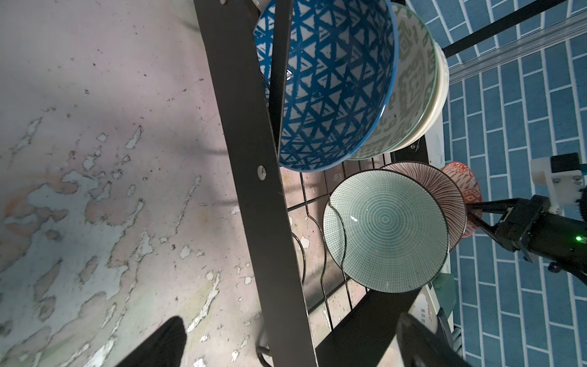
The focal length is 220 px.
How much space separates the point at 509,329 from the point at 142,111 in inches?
34.40

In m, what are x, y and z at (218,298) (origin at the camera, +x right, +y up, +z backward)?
(-0.058, -0.084, -0.162)

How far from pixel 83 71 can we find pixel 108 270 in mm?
109

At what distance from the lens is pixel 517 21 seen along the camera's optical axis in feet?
0.80

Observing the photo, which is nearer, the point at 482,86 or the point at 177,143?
the point at 177,143

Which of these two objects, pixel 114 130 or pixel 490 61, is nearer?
pixel 114 130

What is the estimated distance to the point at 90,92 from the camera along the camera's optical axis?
12.8 cm

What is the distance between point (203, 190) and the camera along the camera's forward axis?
0.539ft

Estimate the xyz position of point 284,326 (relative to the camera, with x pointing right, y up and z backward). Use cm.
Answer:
(-0.6, -8.8, -13.7)

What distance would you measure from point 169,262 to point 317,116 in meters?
0.16

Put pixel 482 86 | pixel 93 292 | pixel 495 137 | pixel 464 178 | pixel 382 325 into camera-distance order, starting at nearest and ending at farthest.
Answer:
pixel 93 292 < pixel 382 325 < pixel 464 178 < pixel 495 137 < pixel 482 86

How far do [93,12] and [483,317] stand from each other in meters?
0.91

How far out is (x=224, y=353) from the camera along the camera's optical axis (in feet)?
0.52

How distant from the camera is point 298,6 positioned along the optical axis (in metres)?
0.16

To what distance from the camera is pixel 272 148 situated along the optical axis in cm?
12.0

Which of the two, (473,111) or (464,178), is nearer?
(464,178)

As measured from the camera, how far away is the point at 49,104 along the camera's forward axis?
0.380 ft

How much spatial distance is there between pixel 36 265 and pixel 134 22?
5.78 inches

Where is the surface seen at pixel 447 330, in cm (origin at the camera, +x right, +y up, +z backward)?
(26.1, -23.4, -35.9)

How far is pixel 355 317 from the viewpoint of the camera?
228 millimetres

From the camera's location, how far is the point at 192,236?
155 mm

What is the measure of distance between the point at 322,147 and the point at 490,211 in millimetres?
363

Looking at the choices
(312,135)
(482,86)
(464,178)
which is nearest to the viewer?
(312,135)
